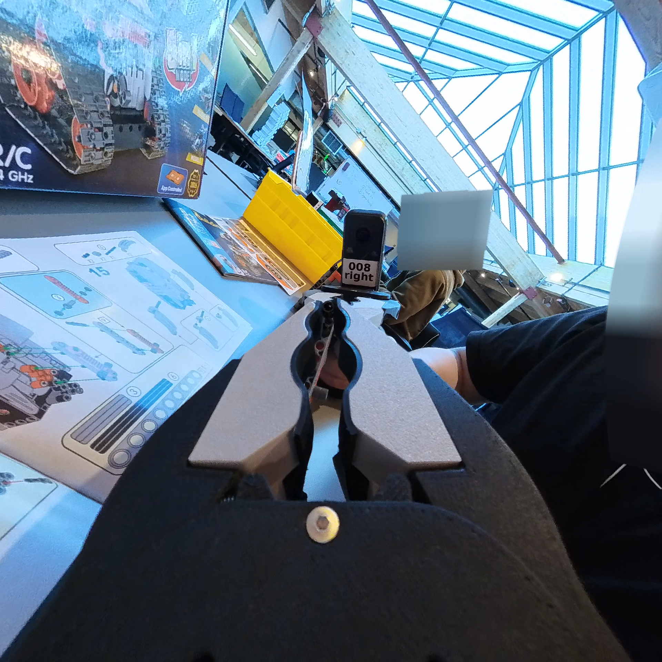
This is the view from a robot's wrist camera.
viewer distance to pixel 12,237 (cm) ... 14.9
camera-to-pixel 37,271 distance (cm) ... 14.1
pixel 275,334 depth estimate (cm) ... 10.9
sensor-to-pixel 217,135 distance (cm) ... 395.2
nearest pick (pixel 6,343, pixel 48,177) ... pixel 6,343
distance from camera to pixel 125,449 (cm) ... 11.0
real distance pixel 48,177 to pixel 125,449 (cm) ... 16.3
